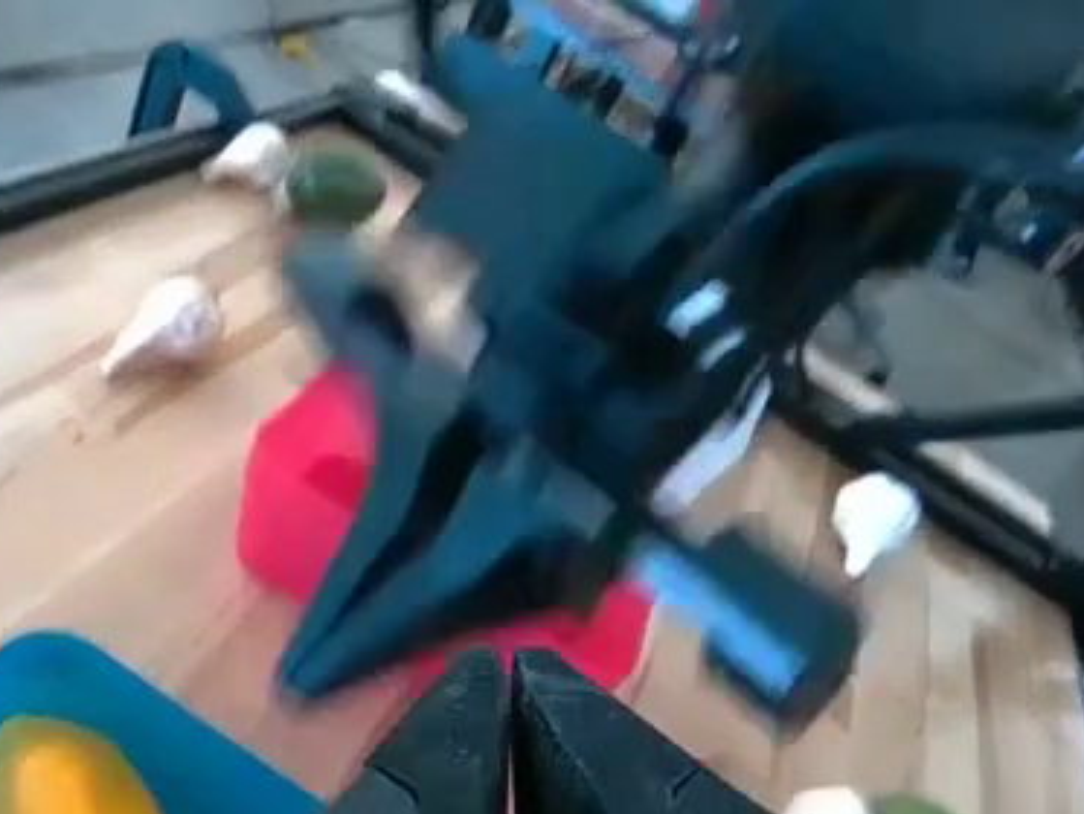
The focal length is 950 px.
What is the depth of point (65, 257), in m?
0.521
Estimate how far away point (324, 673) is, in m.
0.229
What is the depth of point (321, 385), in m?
0.439
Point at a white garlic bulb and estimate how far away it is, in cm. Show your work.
Pixel: (251, 161)
Opposite edges: (231, 182), (283, 135)
Span in pixels = √((283 - 231)² + (182 - 135)²) = 70 px
Actual span ≈ 4.8 cm
Distance from the camera = focal length · actual span / span in pixels = 950 · 4.8 / 70 = 65.1 cm
